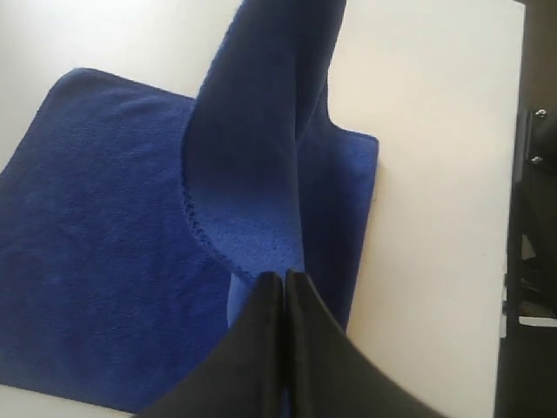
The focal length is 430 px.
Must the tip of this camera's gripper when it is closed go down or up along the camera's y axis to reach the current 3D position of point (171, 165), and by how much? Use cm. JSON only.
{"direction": "up", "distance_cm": 5.5}

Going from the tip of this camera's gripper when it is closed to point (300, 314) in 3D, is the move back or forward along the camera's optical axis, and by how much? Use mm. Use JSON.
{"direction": "back", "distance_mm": 29}

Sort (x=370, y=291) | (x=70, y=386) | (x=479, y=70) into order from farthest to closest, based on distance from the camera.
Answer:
(x=479, y=70) → (x=370, y=291) → (x=70, y=386)

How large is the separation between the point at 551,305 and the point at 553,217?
0.311ft

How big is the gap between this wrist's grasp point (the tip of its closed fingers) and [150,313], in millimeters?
254

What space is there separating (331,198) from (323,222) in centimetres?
2.6

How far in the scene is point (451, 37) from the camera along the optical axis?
1.861 feet

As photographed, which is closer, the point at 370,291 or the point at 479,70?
the point at 370,291

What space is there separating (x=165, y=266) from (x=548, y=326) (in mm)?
344

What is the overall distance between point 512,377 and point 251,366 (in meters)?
0.375

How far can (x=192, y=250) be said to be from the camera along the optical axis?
14.65 inches

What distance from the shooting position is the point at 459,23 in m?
0.584

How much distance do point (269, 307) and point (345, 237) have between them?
30.6 centimetres

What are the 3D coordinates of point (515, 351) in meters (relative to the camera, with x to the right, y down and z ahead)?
(0.206, 0.140, 0.374)

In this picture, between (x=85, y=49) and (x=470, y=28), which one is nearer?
(x=85, y=49)

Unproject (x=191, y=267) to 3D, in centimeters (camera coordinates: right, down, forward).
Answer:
(-7.3, 6.6, 36.4)

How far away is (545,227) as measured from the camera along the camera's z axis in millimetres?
437

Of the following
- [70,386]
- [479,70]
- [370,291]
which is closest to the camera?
[70,386]

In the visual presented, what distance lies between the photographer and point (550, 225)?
438 mm

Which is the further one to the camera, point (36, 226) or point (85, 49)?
point (85, 49)

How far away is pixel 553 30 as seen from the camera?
23.44 inches

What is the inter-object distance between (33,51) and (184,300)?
1.044 feet

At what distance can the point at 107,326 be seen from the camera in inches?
13.12

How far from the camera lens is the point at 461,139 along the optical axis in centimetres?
48.5

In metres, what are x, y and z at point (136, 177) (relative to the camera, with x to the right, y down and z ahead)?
(-0.129, -0.012, 0.395)

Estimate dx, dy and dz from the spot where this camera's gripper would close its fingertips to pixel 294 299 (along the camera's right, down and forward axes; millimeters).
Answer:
(2, -7, -22)

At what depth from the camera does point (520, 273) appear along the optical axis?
0.411m
